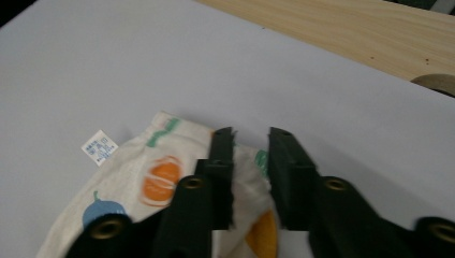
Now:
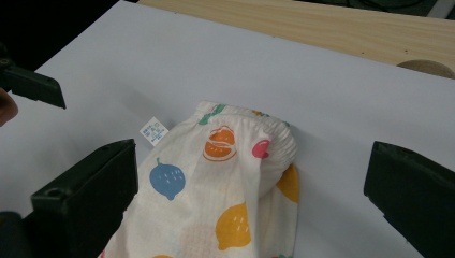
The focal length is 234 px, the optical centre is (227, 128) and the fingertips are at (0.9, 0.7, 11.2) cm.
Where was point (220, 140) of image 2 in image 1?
[163, 176]
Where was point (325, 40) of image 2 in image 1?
[326, 36]
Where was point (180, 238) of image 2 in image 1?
out of view
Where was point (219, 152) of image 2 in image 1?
[159, 193]
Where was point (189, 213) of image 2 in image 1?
out of view
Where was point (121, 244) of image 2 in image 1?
out of view
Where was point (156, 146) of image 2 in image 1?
[95, 174]
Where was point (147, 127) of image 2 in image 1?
[92, 143]
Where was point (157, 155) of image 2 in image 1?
[95, 187]
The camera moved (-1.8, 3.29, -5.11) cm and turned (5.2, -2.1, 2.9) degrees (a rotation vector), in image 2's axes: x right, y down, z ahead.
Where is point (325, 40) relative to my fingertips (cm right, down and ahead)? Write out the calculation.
Same point in image 1: (326, 36)
Lens distortion: small
With the camera's turn undone = (326, 36) rotated by (-5.2, 2.1, -2.9) degrees = (329, 54)
Parallax in y = 54 - 40 = 14 px
Pixels from centre = 54 - 128 = -74 px
Depth = (focal length × move down - pixels from centre × move ahead) / parallax = (234 × 3.29 - (-74) × (-5.11)) / 14 = (769.86 - 378.14) / 14 = 391.72 / 14 = 28.0 cm
Right of the camera ≈ 11.9 cm
Down from the camera ≈ -10.7 cm
From the fingertips = (right, down, depth) - fingertips = (11.9, -10.7, 28.0) - (0.9, 0.7, 11.2) = (11.0, -11.4, 16.8) cm
Between the fingers? no
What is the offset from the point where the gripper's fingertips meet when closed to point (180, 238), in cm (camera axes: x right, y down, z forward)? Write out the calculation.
Same point in image 1: out of view, so can't triangulate
Depth by eye ≈ 16.0 cm
Right of the camera = (x - centre x) × depth / focal length = (180 - 227) × 16.0 / 234 = -3.2 cm
Down from the camera = (y - centre y) × depth / focal length = (238 - 128) × 16.0 / 234 = 7.5 cm
From the fingertips = (right, down, depth) - fingertips = (-3.2, 7.5, 16.0) - (0.9, 0.7, 11.2) = (-4.1, 6.8, 4.8) cm
Between the fingers? no
